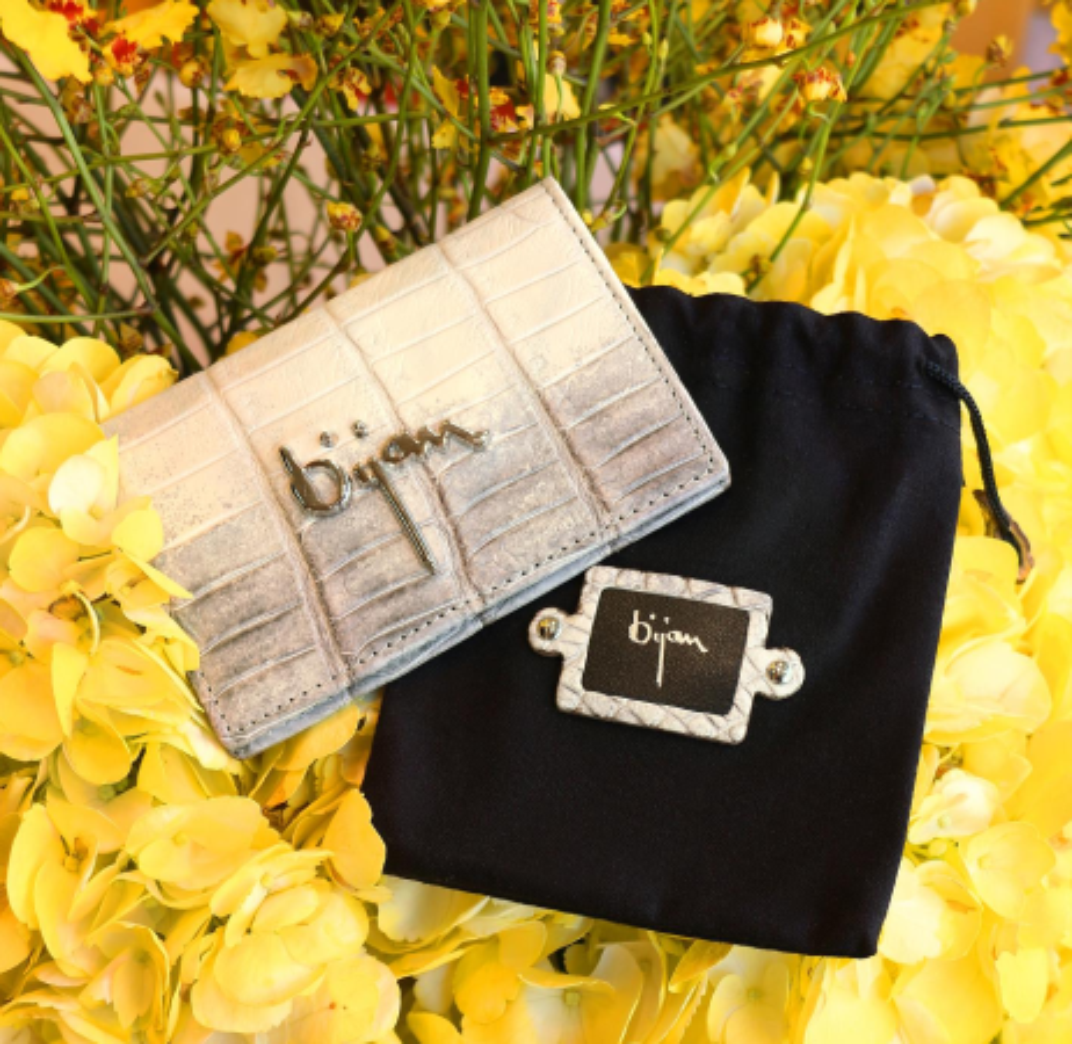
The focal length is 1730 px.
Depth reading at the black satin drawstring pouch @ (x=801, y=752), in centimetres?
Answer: 33.4
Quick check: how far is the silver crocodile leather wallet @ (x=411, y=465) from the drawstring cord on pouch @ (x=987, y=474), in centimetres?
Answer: 11.8
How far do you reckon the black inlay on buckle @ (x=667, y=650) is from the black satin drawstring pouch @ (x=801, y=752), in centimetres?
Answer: 3.3
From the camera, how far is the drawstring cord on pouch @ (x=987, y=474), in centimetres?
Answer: 35.5
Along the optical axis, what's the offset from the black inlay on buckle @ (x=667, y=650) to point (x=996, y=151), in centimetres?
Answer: 9.9
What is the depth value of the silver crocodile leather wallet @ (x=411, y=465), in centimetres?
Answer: 35.0
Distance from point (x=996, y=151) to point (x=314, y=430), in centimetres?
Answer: 20.2
